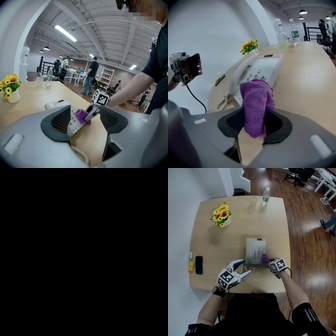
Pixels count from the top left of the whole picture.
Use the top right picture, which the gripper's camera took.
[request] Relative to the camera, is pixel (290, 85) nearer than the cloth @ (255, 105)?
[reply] No
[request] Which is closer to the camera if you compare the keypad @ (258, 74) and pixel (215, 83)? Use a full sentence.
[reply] Between the keypad @ (258, 74) and pixel (215, 83), the lens is nearest to the keypad @ (258, 74).
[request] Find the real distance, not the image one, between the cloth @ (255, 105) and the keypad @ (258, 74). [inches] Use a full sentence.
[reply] Between the cloth @ (255, 105) and the keypad @ (258, 74), the distance is 4.1 inches.
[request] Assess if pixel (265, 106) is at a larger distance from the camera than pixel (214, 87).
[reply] No
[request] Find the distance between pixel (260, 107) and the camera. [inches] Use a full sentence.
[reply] The picture puts pixel (260, 107) at a depth of 2.9 inches.
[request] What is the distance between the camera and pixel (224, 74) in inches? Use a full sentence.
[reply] Seen from the camera, pixel (224, 74) lies at a depth of 26.5 inches.
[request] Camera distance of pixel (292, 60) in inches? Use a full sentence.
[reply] The depth of pixel (292, 60) is 7.0 inches.
